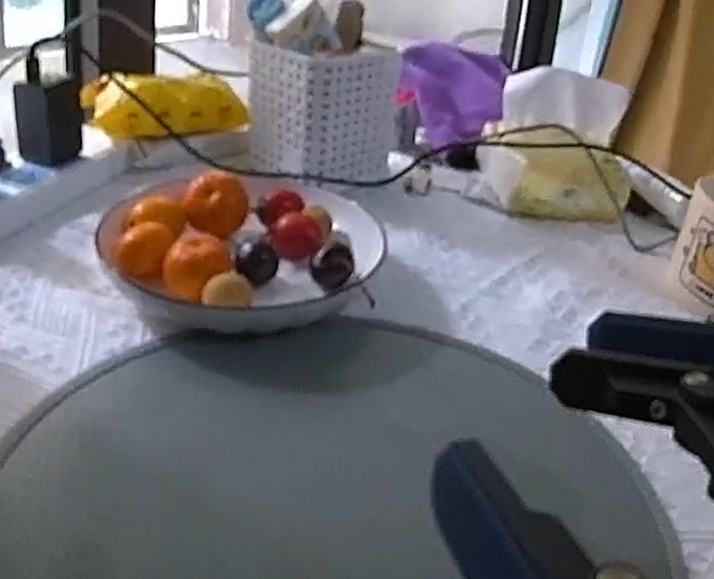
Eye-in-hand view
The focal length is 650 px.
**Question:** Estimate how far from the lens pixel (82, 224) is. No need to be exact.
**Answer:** Maybe 42 centimetres.

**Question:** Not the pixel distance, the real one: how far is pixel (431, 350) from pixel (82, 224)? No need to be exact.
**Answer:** It comes to 26 centimetres.

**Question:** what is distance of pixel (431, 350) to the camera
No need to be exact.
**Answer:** About 36 centimetres.

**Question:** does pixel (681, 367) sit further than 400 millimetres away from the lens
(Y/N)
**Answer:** N

